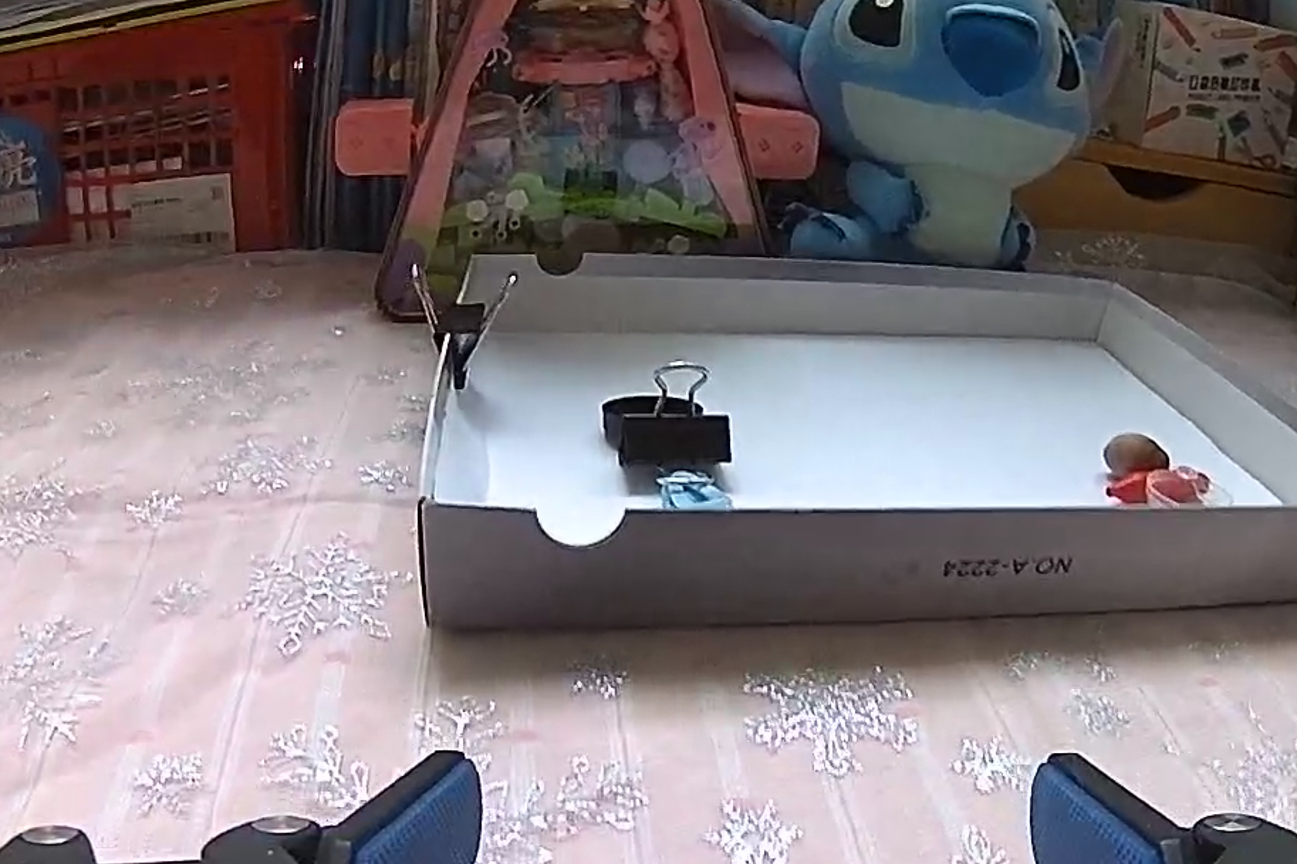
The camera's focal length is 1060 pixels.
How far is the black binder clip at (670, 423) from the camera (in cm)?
33.9
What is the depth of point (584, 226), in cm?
46.8
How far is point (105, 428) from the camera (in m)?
0.326
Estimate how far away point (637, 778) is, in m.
0.220
